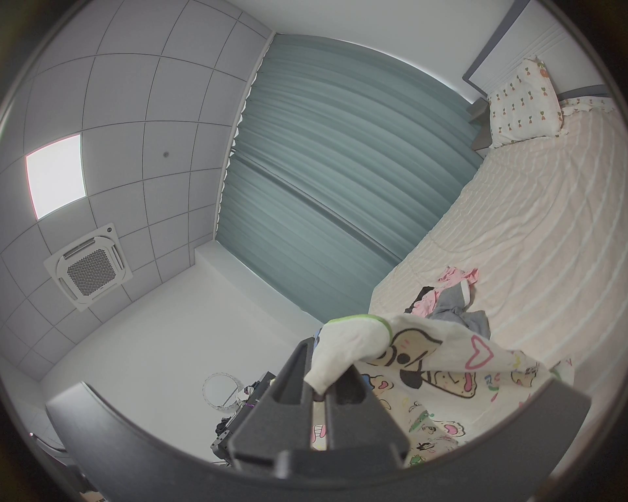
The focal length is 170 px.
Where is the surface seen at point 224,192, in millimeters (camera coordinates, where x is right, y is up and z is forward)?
(-1383, 897, 2353)

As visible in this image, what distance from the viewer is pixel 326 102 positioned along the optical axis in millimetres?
1316

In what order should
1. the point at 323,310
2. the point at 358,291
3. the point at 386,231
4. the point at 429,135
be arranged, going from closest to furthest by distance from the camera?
the point at 429,135 → the point at 386,231 → the point at 358,291 → the point at 323,310

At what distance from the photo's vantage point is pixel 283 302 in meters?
2.62

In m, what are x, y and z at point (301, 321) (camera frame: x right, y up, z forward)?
(-0.186, -1.098, 2.524)

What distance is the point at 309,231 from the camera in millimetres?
2013

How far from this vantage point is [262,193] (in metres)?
2.06

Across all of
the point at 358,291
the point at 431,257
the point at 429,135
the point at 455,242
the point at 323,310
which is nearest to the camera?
the point at 455,242

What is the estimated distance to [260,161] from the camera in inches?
73.90

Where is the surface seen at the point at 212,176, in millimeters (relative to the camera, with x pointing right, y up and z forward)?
(-1422, 1047, 2050)

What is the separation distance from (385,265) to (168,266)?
3.14 meters

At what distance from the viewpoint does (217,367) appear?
5.990ft

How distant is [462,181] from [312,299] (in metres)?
2.34

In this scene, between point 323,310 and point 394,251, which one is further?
point 323,310

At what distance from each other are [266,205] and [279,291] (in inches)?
54.99

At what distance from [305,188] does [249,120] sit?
117.7 cm

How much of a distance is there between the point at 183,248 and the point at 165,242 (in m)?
0.41

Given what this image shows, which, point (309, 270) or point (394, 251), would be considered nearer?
point (394, 251)

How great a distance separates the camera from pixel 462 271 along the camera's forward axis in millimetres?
613

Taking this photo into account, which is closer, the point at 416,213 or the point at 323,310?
the point at 416,213

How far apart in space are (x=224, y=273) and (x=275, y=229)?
1184 millimetres

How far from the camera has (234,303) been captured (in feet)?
8.54

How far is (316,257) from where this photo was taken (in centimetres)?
213.0
